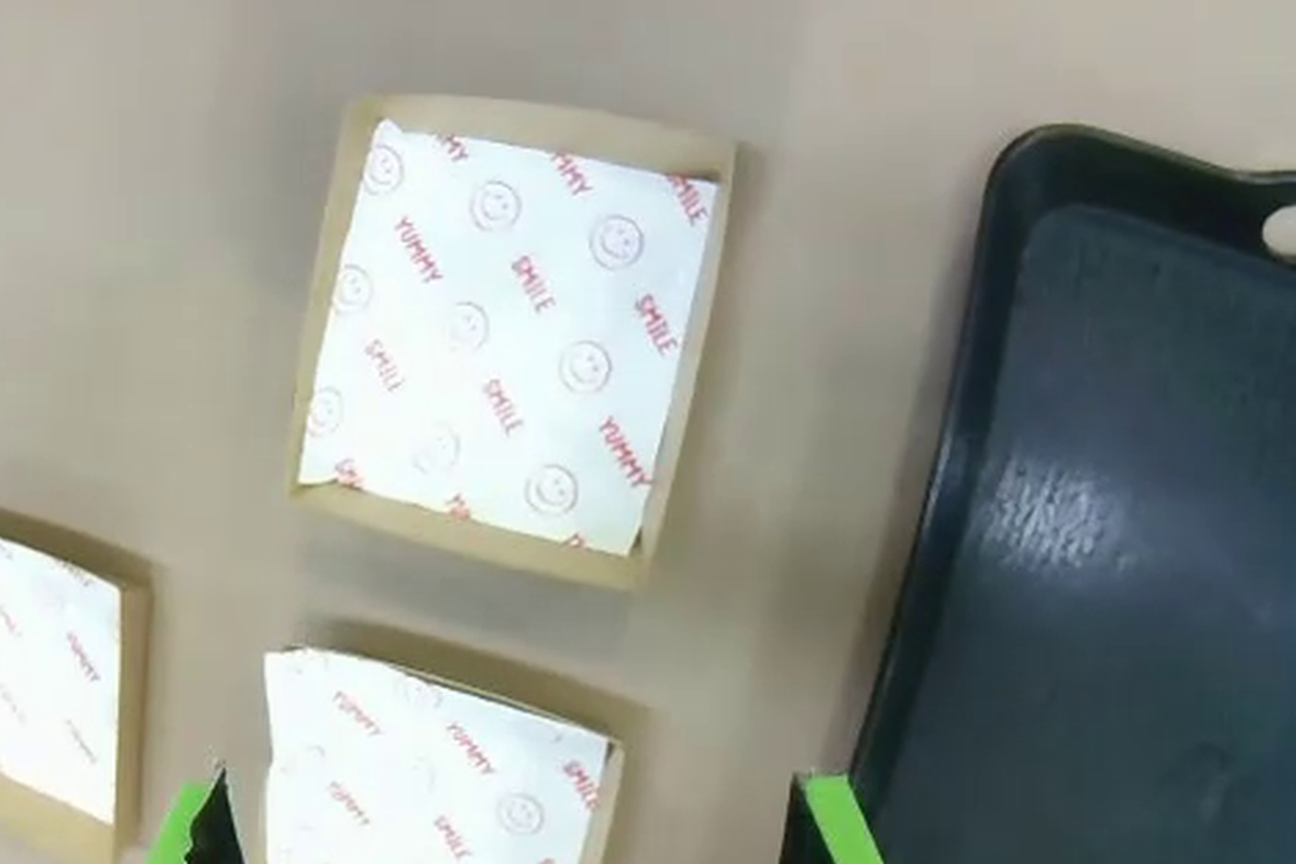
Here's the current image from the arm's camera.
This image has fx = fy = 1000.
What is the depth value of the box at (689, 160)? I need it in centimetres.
30.3 cm.
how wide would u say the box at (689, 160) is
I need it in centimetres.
13.3 cm.
